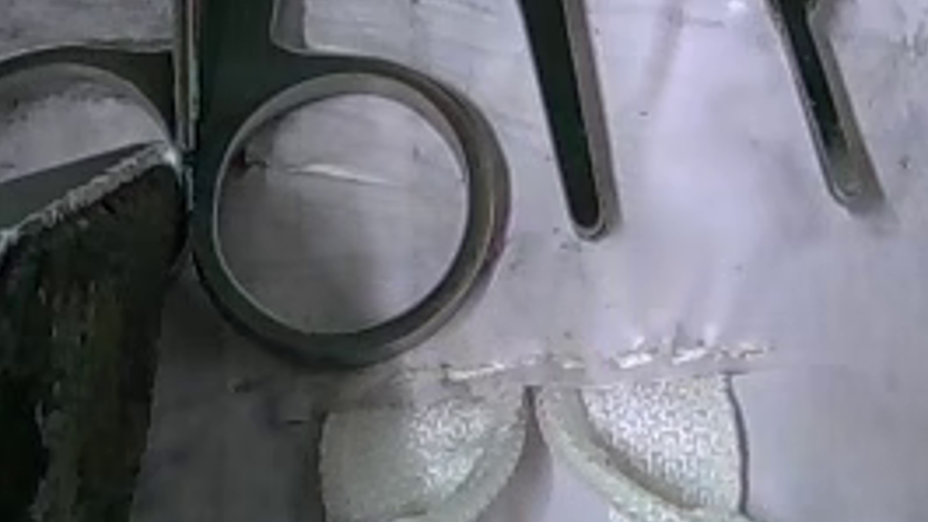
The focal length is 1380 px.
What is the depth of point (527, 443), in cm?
9.1
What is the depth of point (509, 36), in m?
0.112
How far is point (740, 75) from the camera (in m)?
0.108
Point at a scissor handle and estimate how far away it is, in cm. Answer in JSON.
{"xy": [302, 78], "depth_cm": 10.8}
